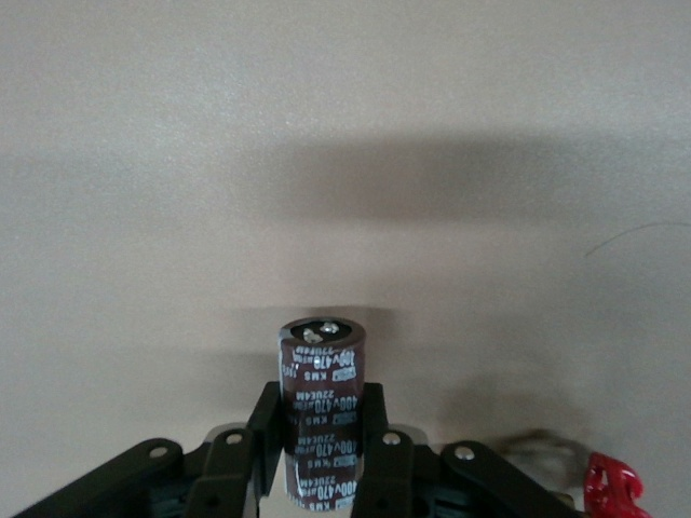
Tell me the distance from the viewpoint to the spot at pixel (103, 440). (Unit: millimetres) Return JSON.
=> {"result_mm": 192}
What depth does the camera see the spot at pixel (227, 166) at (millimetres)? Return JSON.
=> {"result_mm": 159}
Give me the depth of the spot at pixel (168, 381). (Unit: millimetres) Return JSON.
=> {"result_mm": 183}
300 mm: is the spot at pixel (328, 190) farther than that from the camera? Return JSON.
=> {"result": false}
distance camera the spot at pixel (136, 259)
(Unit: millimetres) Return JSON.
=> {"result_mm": 170}
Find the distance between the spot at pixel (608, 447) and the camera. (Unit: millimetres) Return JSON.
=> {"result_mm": 178}
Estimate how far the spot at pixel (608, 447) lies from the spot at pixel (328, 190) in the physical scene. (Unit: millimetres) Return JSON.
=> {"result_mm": 161}
